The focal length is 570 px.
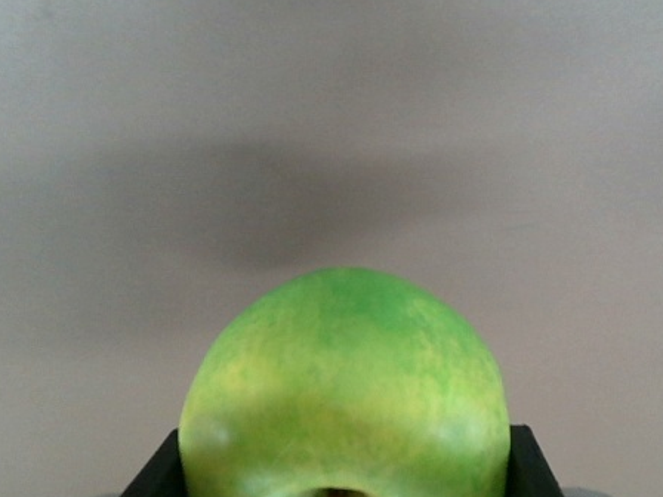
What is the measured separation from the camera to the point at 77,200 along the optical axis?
37.5 cm

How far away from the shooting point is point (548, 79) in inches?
11.46

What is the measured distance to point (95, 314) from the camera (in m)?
0.419

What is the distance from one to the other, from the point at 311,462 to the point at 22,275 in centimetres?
36.0

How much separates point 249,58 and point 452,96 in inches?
4.40

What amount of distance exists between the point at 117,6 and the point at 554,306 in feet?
1.015

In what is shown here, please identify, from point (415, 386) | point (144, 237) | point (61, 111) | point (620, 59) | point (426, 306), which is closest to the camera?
point (415, 386)

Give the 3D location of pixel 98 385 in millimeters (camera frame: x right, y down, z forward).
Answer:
(-175, 103, 454)

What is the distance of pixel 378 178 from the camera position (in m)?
0.335

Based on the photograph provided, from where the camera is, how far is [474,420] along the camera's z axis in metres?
0.123

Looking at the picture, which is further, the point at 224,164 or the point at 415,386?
the point at 224,164

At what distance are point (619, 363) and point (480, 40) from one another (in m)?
0.236

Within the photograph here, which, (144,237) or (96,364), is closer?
(144,237)

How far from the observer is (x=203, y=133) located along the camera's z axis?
339 millimetres

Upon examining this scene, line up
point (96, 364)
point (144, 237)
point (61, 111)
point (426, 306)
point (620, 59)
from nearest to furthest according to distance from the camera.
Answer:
1. point (426, 306)
2. point (620, 59)
3. point (61, 111)
4. point (144, 237)
5. point (96, 364)

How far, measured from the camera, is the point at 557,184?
318 millimetres

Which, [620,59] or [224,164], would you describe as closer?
[620,59]

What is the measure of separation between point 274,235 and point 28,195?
0.516 feet

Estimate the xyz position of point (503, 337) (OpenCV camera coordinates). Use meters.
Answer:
(0.116, 0.060, 0.377)

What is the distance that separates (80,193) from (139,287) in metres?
0.073

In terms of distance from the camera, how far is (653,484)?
0.422m

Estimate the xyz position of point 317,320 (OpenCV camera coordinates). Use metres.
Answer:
(-0.003, 0.016, 0.129)

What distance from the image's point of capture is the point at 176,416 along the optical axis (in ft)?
1.505
